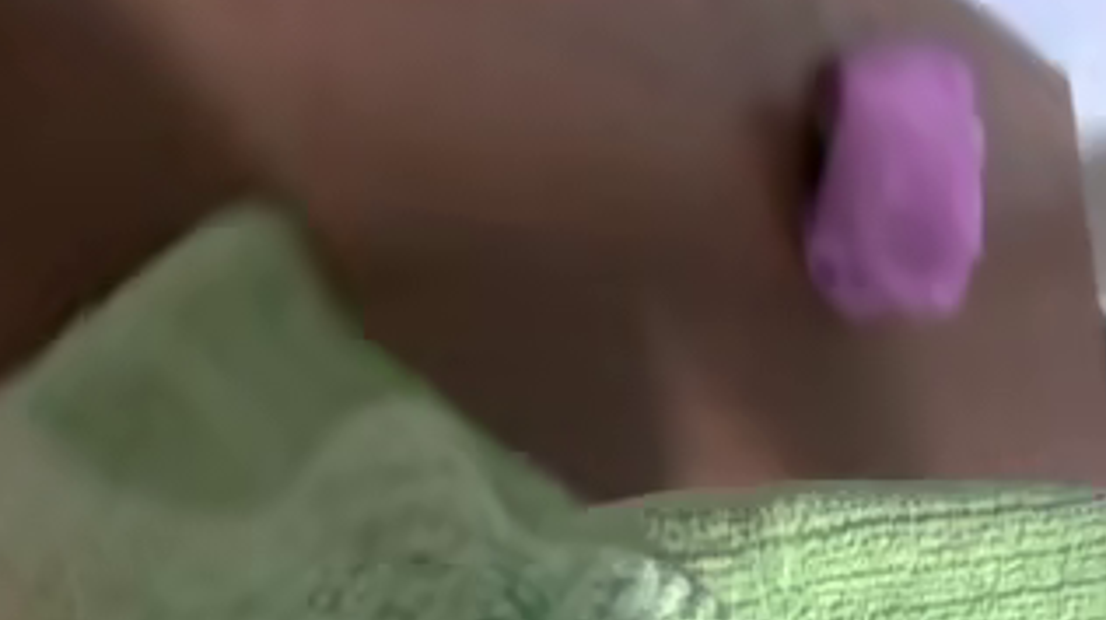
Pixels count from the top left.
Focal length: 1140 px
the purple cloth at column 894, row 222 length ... 145 mm
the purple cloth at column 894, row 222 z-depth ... 544 mm
